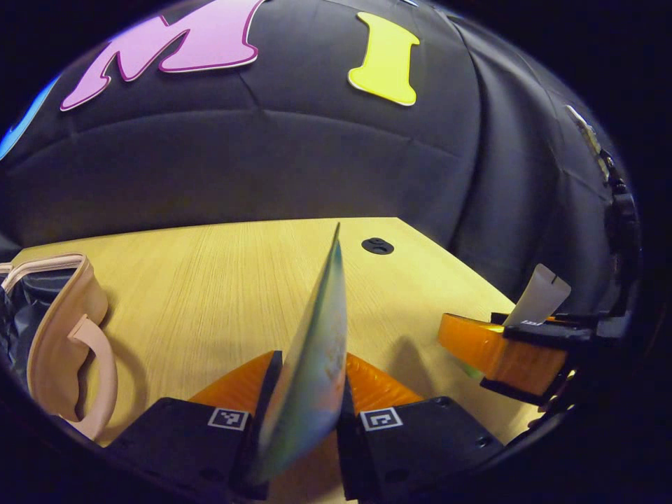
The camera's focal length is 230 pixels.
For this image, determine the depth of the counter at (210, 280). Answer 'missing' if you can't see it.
9.1 inches.
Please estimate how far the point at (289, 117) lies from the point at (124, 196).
12.0 inches.
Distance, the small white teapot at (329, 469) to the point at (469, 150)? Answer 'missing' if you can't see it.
missing
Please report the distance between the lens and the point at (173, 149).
9.2 inches.
